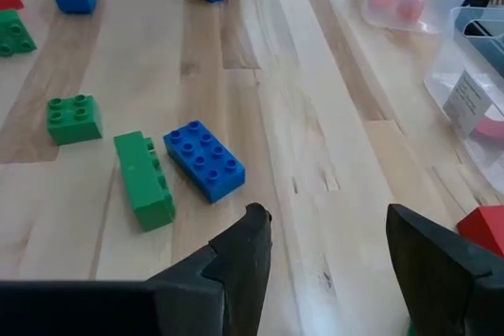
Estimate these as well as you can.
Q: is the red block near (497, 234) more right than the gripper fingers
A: yes
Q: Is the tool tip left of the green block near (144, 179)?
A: no
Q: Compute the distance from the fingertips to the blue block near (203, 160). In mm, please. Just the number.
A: 148
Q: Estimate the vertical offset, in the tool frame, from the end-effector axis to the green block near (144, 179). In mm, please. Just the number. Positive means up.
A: -22
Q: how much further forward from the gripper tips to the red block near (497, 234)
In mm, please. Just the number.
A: 92
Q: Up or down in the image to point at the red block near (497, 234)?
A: down
